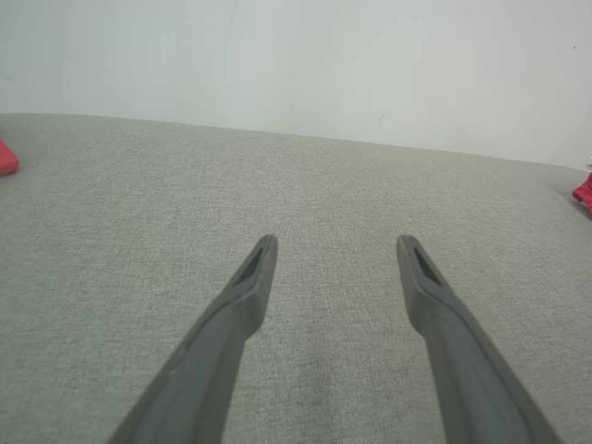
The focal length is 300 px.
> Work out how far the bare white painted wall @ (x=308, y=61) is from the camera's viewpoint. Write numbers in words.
Four hundred sixty-five millimetres.
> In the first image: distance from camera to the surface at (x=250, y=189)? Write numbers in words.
Two hundred forty-eight millimetres.
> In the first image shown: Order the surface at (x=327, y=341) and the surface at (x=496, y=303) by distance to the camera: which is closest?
The surface at (x=327, y=341).
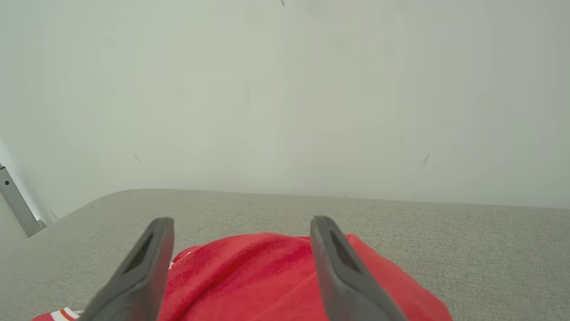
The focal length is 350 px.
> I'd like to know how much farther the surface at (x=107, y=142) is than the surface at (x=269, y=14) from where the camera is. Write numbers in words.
Two hundred seventeen millimetres.
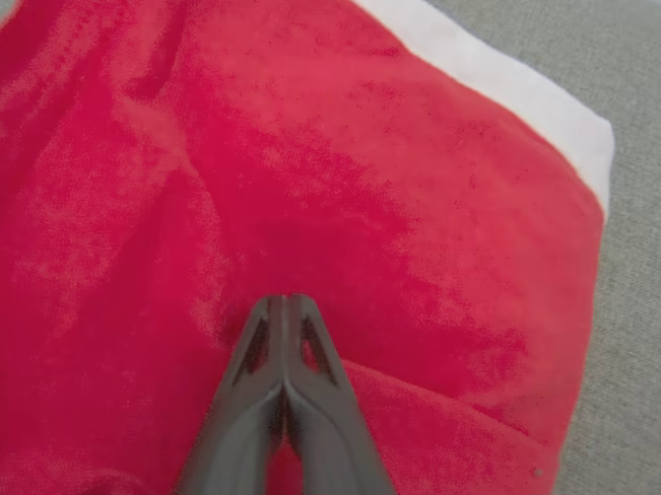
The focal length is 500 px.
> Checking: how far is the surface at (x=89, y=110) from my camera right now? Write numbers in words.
One hundred fifty-five millimetres.
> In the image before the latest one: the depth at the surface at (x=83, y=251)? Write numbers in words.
Three hundred ninety-two millimetres.
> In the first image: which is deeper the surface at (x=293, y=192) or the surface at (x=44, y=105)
The surface at (x=44, y=105).
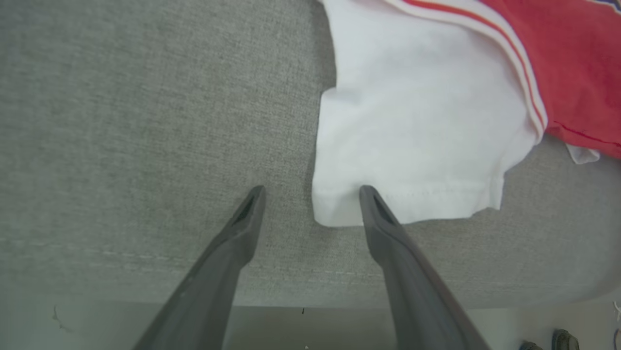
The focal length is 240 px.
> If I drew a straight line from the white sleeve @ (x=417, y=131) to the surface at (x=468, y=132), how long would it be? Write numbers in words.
Twenty-nine millimetres.
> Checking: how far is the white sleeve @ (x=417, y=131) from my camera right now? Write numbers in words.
One hundred twelve millimetres.
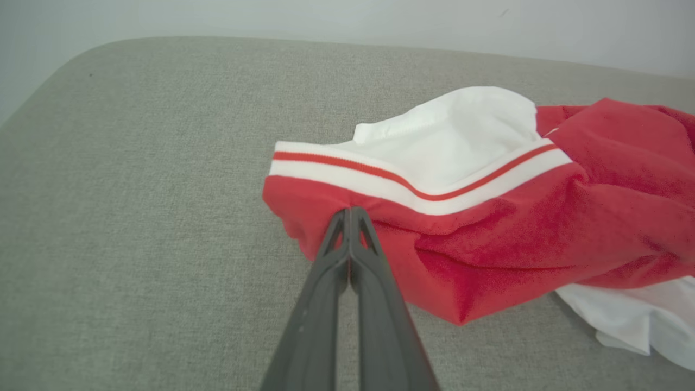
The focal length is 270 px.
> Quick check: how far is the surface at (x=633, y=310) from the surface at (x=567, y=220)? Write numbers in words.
Seventy-seven millimetres.
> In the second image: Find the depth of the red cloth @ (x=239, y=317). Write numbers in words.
One hundred eighty-seven millimetres.
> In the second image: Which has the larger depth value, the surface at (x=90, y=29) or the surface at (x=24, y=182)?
The surface at (x=24, y=182).
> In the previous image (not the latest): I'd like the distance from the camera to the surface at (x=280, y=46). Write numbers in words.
Ninety-six millimetres.
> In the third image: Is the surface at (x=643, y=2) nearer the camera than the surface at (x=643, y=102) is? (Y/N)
N.
